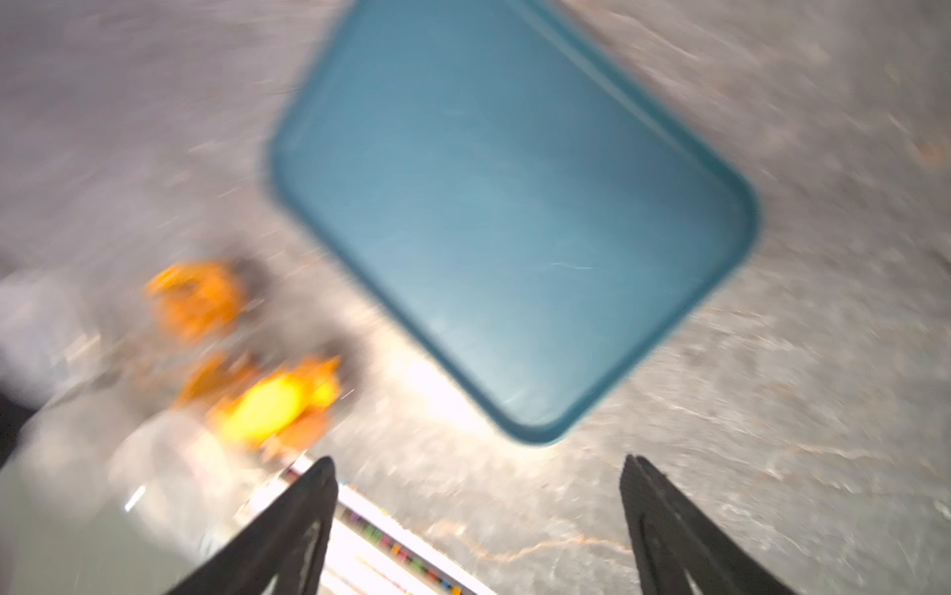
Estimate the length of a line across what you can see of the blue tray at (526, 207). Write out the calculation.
True span ≈ 22.9 cm
Edges: (379, 297), (615, 65)
Span in pixels = √((615 − 379)² + (297 − 65)²) = 331 px
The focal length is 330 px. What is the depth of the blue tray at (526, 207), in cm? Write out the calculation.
Depth = focal length × true span ÷ span in pixels = 330 × 22.9 ÷ 331 = 22.8 cm
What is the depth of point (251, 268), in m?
0.30
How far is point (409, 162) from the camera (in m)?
0.26
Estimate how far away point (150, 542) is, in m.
0.36
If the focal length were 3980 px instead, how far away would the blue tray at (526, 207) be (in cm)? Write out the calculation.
Depth = focal length × true span ÷ span in pixels = 3980 × 22.9 ÷ 331 = 275.4 cm
